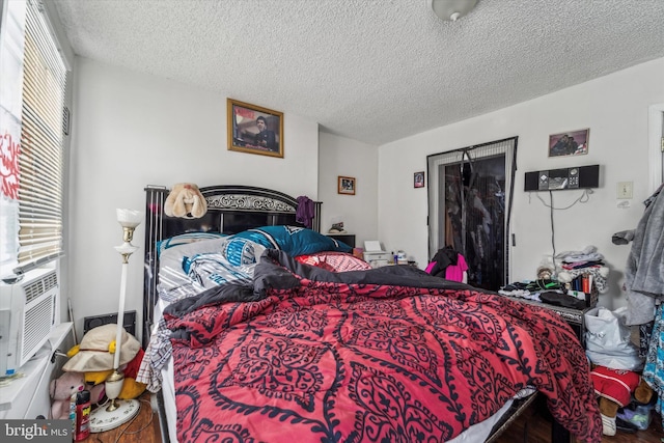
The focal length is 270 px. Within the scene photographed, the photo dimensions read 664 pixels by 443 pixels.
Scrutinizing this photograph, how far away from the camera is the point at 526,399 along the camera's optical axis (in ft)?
3.51

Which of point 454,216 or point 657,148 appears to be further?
point 454,216

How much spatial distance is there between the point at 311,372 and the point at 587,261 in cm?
263

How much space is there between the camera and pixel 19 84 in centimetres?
119

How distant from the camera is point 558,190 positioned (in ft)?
8.42

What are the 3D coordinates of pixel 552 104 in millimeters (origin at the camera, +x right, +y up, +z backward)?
(2111, 1122, -2619)

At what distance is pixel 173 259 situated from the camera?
2.08m

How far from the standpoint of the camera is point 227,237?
99.3 inches

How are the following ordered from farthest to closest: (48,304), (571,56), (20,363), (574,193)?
(574,193), (571,56), (48,304), (20,363)

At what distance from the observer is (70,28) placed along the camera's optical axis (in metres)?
1.86

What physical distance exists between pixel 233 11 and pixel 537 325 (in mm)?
2364

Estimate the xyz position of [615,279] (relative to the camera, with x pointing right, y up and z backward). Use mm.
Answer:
(2315, -474, -2232)

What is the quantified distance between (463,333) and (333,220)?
2980mm

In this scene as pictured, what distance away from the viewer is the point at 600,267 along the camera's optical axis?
216cm

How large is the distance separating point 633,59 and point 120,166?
13.7 ft

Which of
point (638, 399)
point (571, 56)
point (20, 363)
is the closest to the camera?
point (20, 363)

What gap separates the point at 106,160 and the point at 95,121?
1.02ft

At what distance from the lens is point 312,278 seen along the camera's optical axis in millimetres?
1475

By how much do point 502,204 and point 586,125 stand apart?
98cm

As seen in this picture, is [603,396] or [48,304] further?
[603,396]

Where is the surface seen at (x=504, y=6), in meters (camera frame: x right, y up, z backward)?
(1.02, 1.27, -1.62)

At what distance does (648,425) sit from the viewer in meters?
1.75
